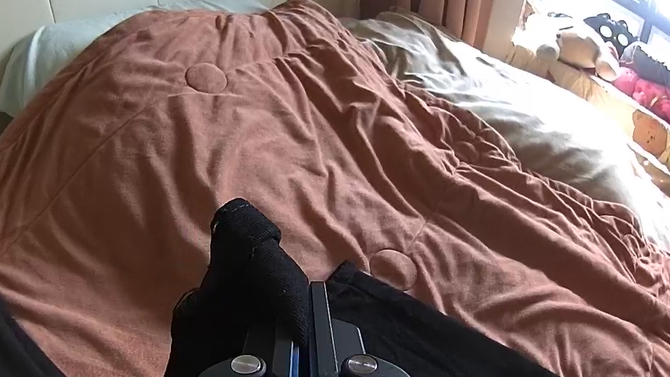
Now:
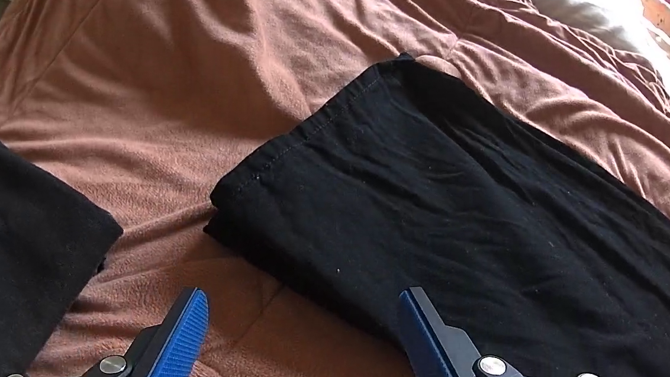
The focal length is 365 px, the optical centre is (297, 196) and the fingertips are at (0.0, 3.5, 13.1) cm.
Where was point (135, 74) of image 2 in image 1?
[112, 252]
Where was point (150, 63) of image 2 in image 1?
[125, 244]
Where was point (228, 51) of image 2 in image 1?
[194, 253]
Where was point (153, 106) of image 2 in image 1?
[126, 289]
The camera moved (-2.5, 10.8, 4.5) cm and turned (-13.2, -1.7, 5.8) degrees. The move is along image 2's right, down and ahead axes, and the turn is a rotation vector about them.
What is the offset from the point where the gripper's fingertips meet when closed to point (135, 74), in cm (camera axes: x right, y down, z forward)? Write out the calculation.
In image 1: (112, 252)
Lens distortion: too large to triangulate
Depth by eye ≈ 29.4 cm
Right of the camera ≈ -14.6 cm
Down from the camera ≈ -11.0 cm
From the fingertips = (right, down, depth) − fingertips = (-14.6, -11.0, 29.4) − (0.0, 3.5, 13.1) = (-14.6, -14.5, 16.3) cm
Would the fingertips close on that exact spot? no
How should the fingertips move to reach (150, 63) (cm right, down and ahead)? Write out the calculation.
In image 1: (125, 244)
Lens distortion: too large to triangulate
Depth by eye ≈ 29.4 cm
Right of the camera ≈ -13.2 cm
Down from the camera ≈ -11.9 cm
From the fingertips = (right, down, depth) − fingertips = (-13.2, -11.9, 29.4) − (0.0, 3.5, 13.1) = (-13.2, -15.4, 16.3) cm
Would the fingertips close on that exact spot? no
